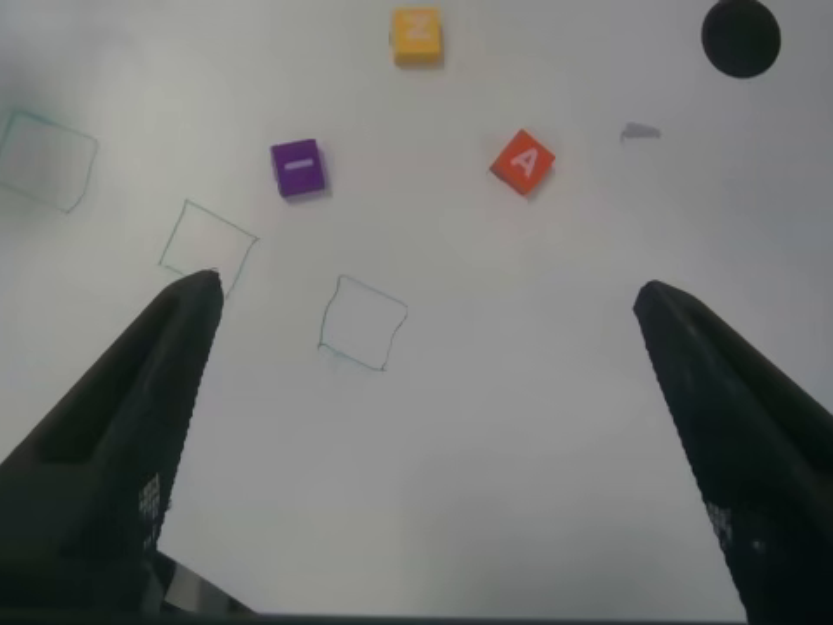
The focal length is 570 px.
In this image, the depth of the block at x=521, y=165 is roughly 37 centimetres.
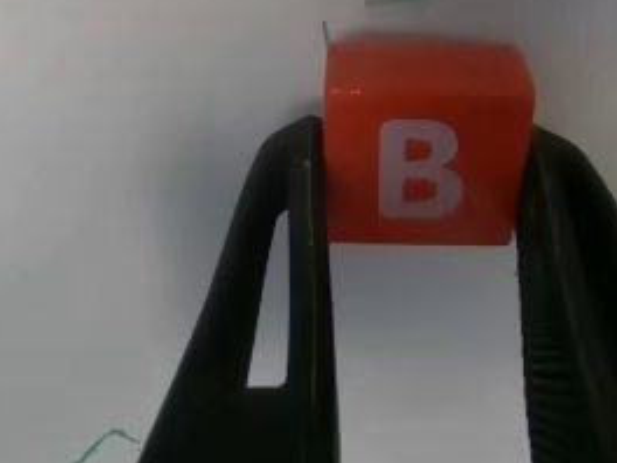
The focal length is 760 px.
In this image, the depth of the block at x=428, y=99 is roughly 11 centimetres.
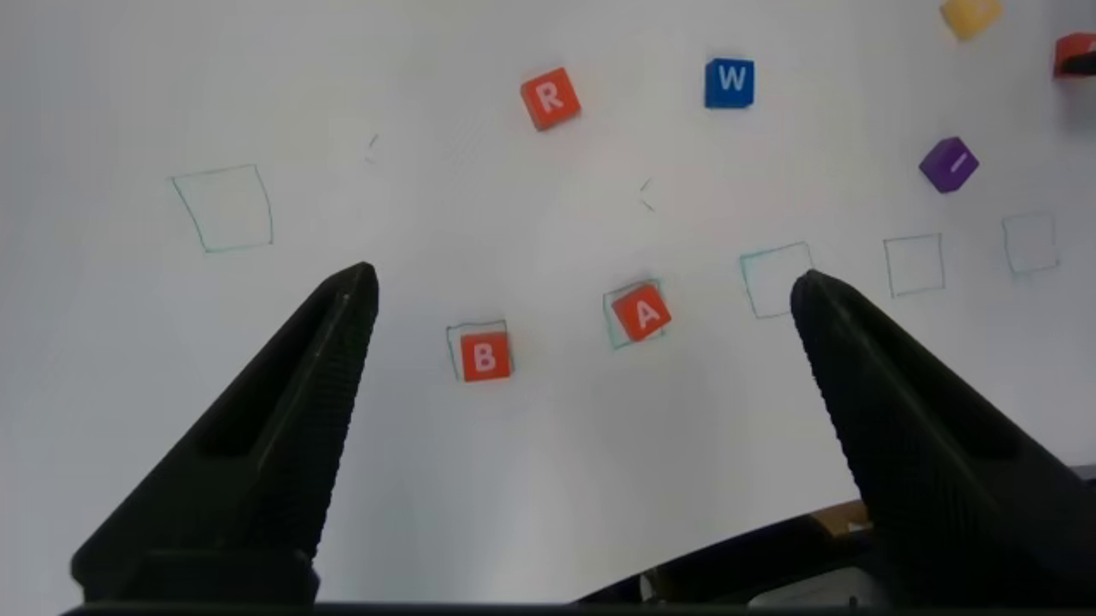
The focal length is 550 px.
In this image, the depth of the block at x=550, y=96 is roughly 36 centimetres.
